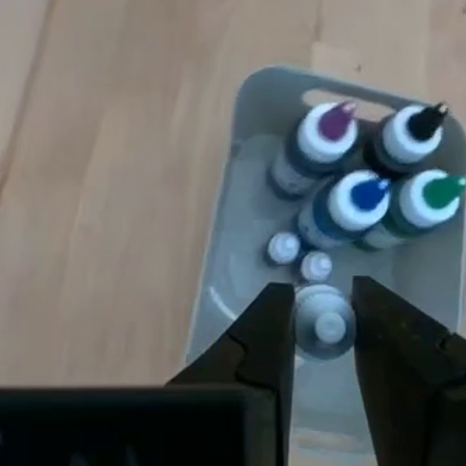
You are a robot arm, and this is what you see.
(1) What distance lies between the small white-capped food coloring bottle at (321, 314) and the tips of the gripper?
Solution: approx. 0.7 inches
